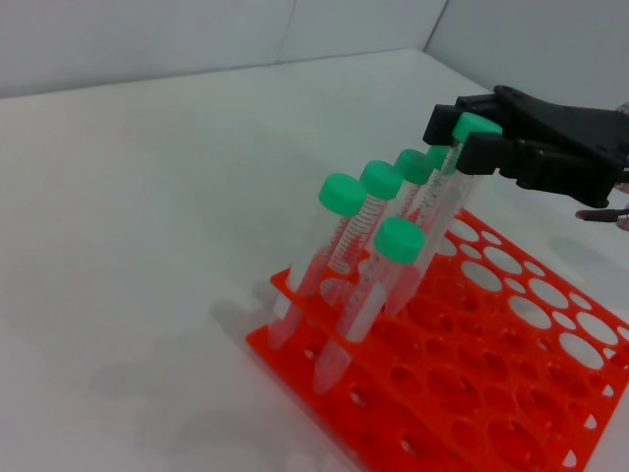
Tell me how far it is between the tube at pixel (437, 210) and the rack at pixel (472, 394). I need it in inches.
~3.8 in
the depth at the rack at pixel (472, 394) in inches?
~11.8 in
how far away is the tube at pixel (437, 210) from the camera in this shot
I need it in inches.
~12.7 in
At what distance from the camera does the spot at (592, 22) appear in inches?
~32.7 in
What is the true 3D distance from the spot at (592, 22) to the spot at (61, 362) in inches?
~32.5 in
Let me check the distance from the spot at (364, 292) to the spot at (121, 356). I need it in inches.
~4.9 in
